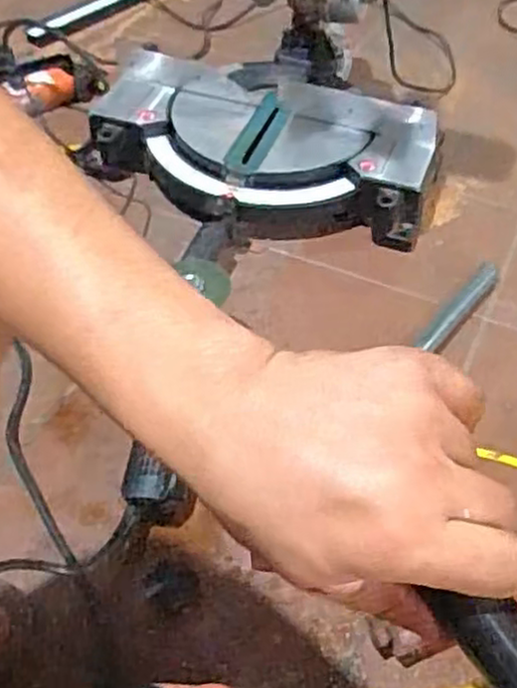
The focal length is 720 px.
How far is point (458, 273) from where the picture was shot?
957 millimetres

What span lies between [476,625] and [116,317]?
180 millimetres

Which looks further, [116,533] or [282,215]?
[282,215]

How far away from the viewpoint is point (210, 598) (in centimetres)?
66.3

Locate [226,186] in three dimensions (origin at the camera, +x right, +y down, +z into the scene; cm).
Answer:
(-3.7, -20.1, 97.4)

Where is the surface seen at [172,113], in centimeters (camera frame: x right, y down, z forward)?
(-11.2, -31.3, 105.4)

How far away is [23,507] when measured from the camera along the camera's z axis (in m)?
0.739

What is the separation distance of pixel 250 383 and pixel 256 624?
44.5cm

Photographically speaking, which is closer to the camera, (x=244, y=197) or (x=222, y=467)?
(x=222, y=467)

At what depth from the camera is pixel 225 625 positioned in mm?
650

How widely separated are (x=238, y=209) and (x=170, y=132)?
165mm

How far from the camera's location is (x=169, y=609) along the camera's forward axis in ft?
2.162

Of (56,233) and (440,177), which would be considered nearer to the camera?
(56,233)

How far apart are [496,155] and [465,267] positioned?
272 mm

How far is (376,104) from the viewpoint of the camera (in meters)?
1.035

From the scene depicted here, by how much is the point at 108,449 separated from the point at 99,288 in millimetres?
532

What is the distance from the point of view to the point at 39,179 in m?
0.293

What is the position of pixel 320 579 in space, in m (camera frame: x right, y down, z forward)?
(0.023, 0.088, 0.261)

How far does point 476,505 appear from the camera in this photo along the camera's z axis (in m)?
0.257

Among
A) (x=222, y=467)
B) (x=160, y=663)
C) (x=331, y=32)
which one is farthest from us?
(x=331, y=32)

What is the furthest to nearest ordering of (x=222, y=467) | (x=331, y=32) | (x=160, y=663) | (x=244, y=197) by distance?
(x=331, y=32) → (x=244, y=197) → (x=160, y=663) → (x=222, y=467)

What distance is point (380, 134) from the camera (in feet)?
3.339

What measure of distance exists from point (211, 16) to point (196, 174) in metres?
0.564
